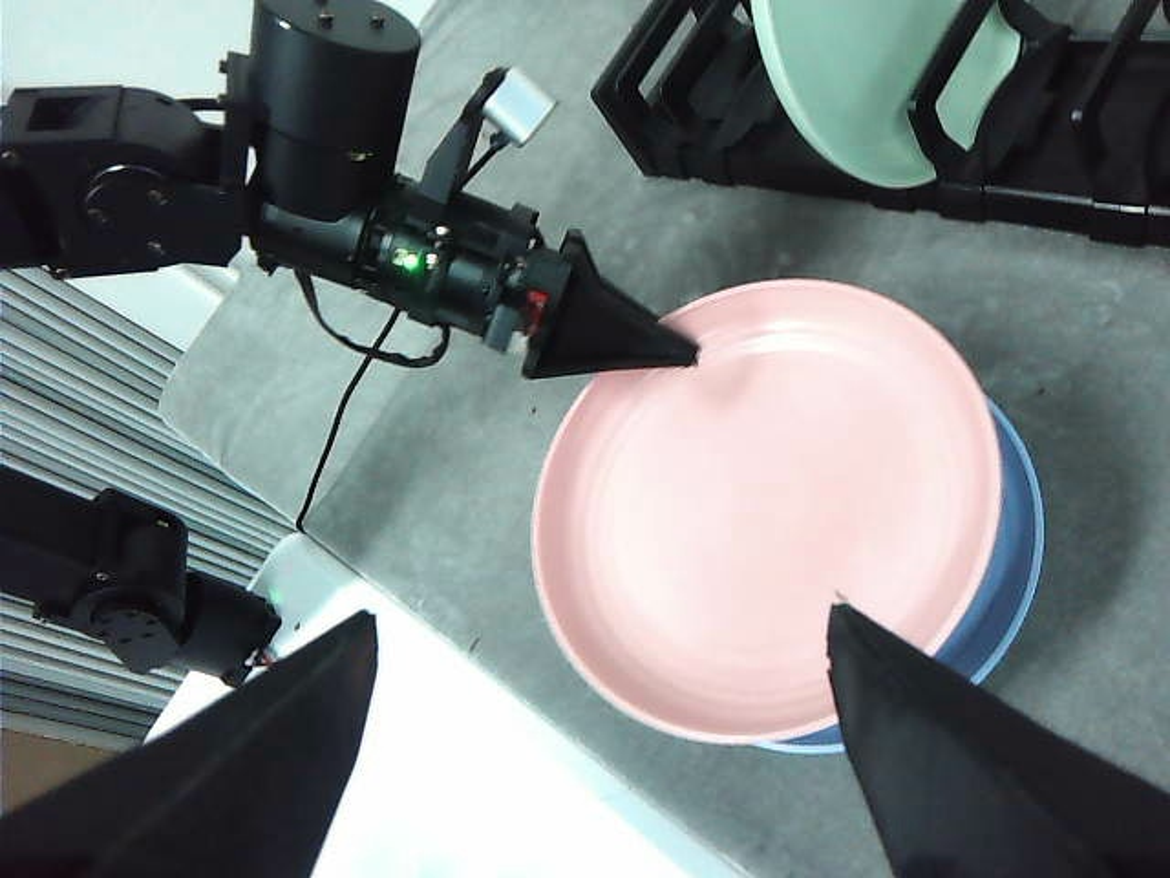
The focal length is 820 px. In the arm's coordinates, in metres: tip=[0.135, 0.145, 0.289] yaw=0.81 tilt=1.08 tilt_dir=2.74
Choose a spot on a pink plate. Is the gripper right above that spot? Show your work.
Pink plate: at (777, 480)
Going straight down, the gripper lands at: (994, 863)
Gap right in the image ≈ -0.037 m
Gap up in the image ≈ 0.142 m
Image right, in the arm's axes = (cos(yaw), sin(yaw)) = (cos(0.81), sin(0.81)) = (0.689, 0.724)
Image up, in the arm's axes = (-sin(yaw), cos(yaw)) = (-0.724, 0.689)
Move = gap right × image right + gap up × image up = -0.037 × (0.689, 0.724) + 0.142 × (-0.724, 0.689) = (-0.128, 0.071) m
Goal = tip + move = (0.135, 0.145) + (-0.128, 0.071) = (0.007, 0.216) m
Distance to move = √((-0.128)² + 0.071²) = 0.146 m
Lined up (within 0.02 m)? 0.146 ≥ 0.02, so no
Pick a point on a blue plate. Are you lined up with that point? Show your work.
Blue plate: at (977, 644)
Going straight down, the gripper lands at: (994, 863)
Gap right in the image ≈ 0.018 m (measured parallel to the ground, though from here the point appears left of the landing spot)
Gap up in the image ≈ 0.072 m
Image right, in the arm's axes = (cos(yaw), sin(yaw)) = (cos(0.81), sin(0.81)) = (0.689, 0.724)
Image up, in the arm's axes = (-sin(yaw), cos(yaw)) = (-0.724, 0.689)
Move = gap right × image right + gap up × image up = 0.018 × (0.689, 0.724) + 0.072 × (-0.724, 0.689) = (-0.040, 0.063) m
Goal = tip + move = (0.135, 0.145) + (-0.040, 0.063) = (0.095, 0.208) m
Distance to move = √((-0.040)² + 0.063²) = 0.075 m
Lined up (within 0.02 m)? 0.075 ≥ 0.02, so no
